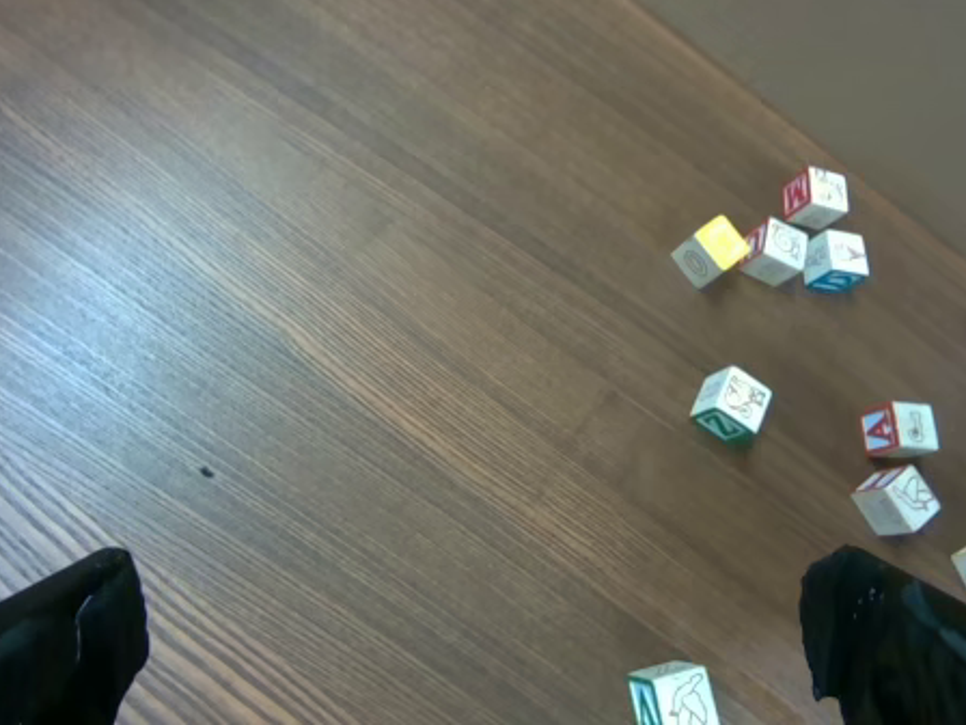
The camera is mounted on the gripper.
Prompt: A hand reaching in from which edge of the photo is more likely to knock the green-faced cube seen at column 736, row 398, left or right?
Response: Right.

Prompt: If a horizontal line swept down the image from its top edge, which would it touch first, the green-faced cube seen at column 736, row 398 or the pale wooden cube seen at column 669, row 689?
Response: The green-faced cube.

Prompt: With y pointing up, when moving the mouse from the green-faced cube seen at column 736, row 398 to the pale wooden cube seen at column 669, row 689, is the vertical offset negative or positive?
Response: Negative.

